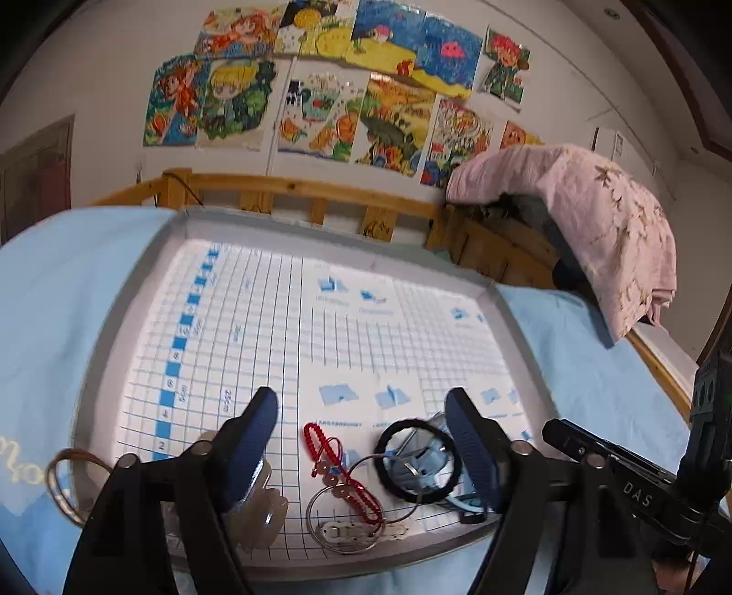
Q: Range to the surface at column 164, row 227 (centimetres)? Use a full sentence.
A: Looking through the camera, the surface at column 164, row 227 is about 18.0 cm away.
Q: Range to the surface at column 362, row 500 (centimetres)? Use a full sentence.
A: Looking through the camera, the surface at column 362, row 500 is about 14.3 cm away.
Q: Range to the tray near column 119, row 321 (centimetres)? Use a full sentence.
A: Looking through the camera, the tray near column 119, row 321 is about 13.0 cm away.
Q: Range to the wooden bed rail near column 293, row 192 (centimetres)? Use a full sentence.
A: Looking through the camera, the wooden bed rail near column 293, row 192 is about 88.3 cm away.
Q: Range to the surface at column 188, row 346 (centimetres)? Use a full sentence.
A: Looking through the camera, the surface at column 188, row 346 is about 16.0 cm away.
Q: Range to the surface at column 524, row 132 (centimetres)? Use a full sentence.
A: Looking through the camera, the surface at column 524, row 132 is about 88.1 cm away.
